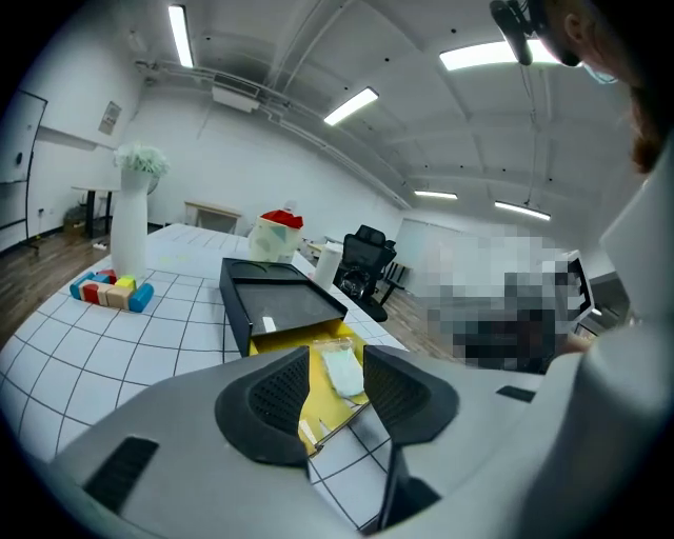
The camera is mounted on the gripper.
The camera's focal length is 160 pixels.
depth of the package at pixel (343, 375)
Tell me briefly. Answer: 0.234m or so.
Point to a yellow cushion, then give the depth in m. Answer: I don't see any yellow cushion in this image.
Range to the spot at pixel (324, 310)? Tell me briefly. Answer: About 0.326m from the camera.
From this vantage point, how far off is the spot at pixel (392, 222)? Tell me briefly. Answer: I'd estimate 5.530m.
